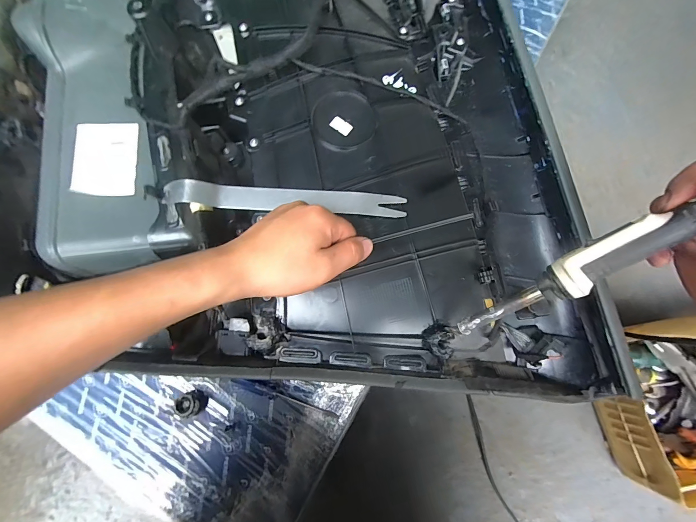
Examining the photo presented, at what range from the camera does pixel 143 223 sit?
307 millimetres

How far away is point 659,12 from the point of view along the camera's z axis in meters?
0.62

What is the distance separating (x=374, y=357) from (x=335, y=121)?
0.25 meters

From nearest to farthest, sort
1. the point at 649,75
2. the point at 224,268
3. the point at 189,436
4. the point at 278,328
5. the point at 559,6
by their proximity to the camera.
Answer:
the point at 224,268, the point at 278,328, the point at 189,436, the point at 559,6, the point at 649,75

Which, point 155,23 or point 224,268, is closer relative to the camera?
point 224,268

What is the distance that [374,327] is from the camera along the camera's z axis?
306 mm

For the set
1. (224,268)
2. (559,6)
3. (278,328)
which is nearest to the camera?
(224,268)

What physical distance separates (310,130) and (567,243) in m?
0.28

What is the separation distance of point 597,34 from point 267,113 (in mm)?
739

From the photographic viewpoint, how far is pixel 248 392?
1.119ft

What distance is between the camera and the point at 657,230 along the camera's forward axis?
0.20m

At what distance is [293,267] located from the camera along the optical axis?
223 millimetres

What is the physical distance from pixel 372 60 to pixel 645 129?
59.0cm

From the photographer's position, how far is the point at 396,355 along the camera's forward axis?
30.3 cm

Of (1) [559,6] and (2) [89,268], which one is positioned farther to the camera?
(1) [559,6]

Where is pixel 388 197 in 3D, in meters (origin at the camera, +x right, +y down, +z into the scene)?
(0.041, -0.064, 0.309)

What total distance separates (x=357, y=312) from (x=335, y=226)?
0.10 metres

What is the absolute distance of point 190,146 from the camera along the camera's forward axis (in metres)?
0.32

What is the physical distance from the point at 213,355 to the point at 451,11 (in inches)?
18.53

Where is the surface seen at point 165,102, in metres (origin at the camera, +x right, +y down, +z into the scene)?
(-0.196, -0.171, 0.332)

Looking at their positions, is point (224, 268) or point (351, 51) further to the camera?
point (351, 51)

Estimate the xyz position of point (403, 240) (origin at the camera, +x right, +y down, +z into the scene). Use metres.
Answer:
(0.055, -0.020, 0.309)

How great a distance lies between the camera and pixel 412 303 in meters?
0.31
